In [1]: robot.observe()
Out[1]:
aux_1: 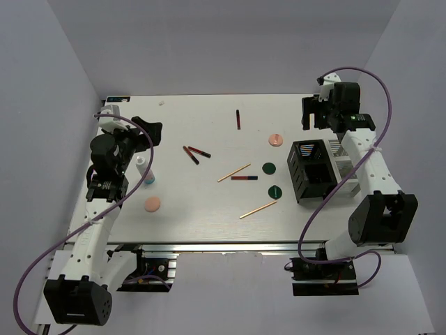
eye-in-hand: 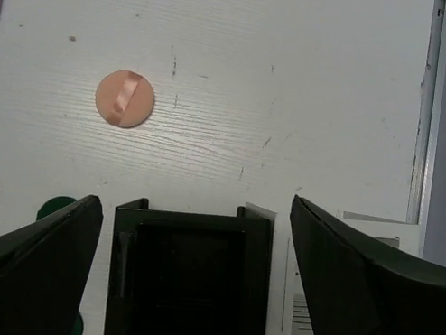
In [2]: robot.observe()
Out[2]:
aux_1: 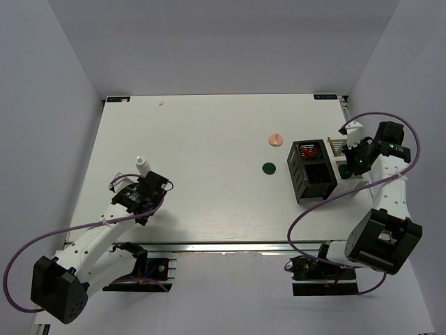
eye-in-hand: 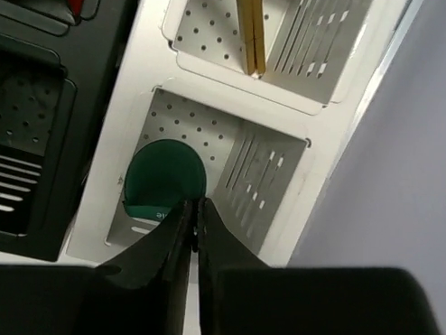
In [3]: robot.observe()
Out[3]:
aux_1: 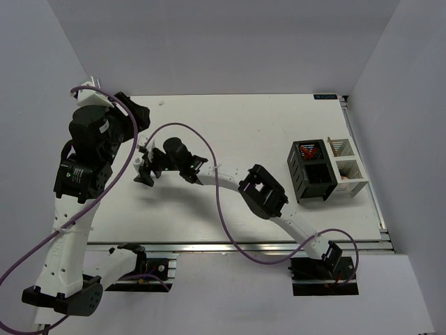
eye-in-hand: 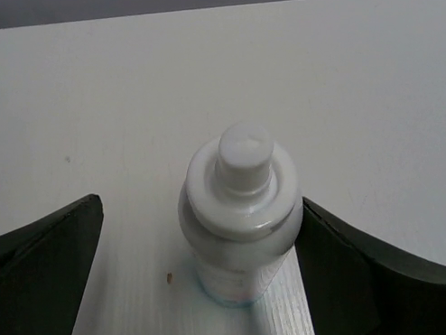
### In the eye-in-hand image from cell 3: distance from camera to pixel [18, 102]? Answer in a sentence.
It's 29 cm away.

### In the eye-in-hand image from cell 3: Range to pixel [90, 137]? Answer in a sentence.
Pixel [90, 137] sits about 27 cm away.

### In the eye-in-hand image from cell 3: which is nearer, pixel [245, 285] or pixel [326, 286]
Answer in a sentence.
Pixel [326, 286] is closest.

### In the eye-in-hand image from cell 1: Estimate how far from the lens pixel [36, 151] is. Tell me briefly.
36 cm.

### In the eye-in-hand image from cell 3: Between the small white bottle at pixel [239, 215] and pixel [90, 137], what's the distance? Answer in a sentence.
It comes to 20 cm.

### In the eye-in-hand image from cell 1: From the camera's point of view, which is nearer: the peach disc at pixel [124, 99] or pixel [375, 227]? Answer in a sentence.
It's pixel [375, 227].

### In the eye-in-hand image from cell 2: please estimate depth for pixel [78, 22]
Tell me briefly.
13 cm, roughly.

